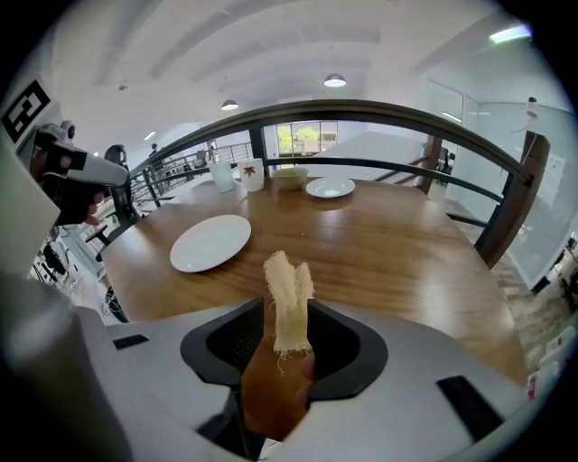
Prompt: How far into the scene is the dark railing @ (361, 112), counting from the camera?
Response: 35.4 centimetres from the camera.

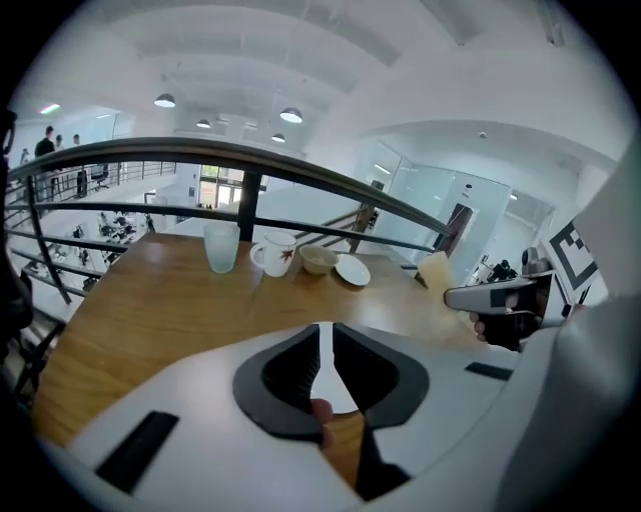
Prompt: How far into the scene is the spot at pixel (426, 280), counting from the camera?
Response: 17.5 centimetres from the camera.

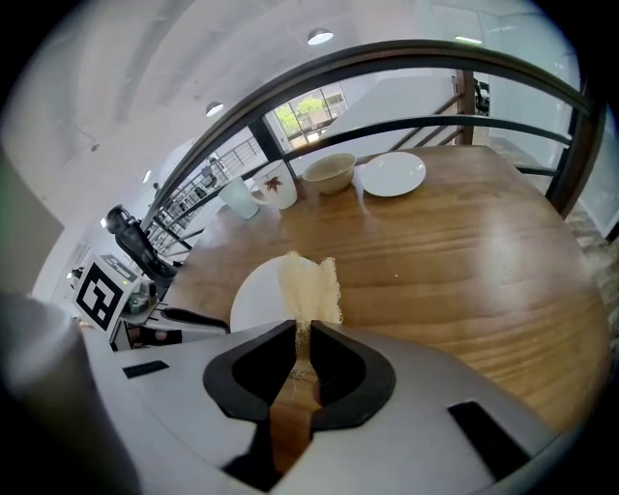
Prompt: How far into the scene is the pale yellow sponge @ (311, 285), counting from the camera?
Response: 11.9 centimetres from the camera.

